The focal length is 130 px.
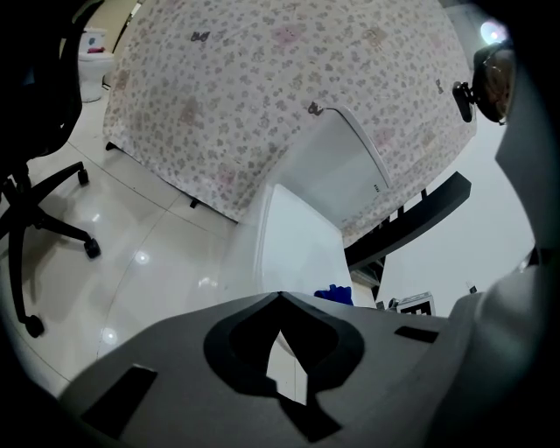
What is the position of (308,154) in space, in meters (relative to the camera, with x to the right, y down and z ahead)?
(0.079, -0.195, 0.348)

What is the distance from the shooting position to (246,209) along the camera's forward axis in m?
0.713

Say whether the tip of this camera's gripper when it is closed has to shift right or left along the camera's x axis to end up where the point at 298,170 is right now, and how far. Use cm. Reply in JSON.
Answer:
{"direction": "right", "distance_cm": 4.6}

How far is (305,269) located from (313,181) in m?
0.270

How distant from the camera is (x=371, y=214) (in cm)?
83.9

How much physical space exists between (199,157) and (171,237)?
39.3cm

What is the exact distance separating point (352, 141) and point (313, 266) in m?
0.356

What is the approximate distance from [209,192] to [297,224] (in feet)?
1.817

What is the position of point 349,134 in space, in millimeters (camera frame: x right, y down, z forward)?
(186, -240, 295)

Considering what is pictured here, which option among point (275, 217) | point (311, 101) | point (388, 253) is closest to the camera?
point (275, 217)

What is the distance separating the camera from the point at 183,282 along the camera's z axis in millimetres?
408

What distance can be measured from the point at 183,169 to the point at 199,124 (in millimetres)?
248

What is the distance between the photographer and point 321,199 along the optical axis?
1.498 feet

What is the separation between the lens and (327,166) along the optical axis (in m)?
0.370

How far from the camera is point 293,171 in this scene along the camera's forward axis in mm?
387

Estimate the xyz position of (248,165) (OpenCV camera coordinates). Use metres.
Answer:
(-0.150, -0.268, 0.582)

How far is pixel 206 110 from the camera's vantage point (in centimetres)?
40.9

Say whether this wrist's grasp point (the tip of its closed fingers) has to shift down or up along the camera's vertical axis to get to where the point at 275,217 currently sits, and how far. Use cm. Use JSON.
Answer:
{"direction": "up", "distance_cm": 6.6}

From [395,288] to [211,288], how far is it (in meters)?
2.349

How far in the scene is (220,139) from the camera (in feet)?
1.637

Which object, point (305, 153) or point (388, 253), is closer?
point (305, 153)

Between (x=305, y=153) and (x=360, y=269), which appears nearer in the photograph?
(x=305, y=153)

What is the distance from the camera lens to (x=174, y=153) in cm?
51.0

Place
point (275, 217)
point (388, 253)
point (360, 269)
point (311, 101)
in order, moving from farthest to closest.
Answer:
point (360, 269) > point (388, 253) > point (311, 101) > point (275, 217)

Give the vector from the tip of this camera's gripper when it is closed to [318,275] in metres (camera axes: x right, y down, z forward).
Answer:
(0.085, 0.078, 0.201)

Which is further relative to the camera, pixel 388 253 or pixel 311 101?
pixel 388 253

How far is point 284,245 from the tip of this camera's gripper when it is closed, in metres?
0.174
